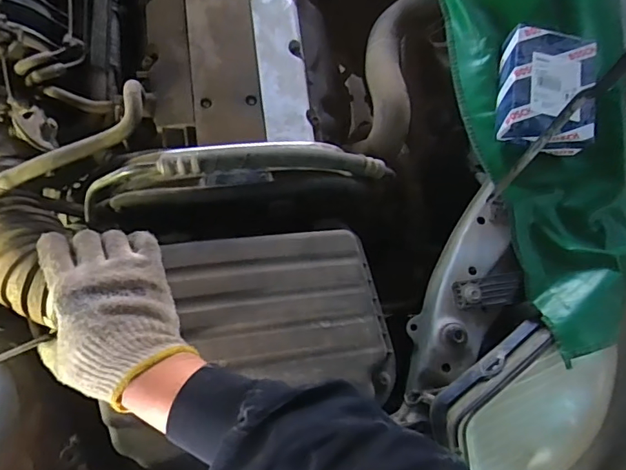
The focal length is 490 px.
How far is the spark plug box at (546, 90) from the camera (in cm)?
57.9
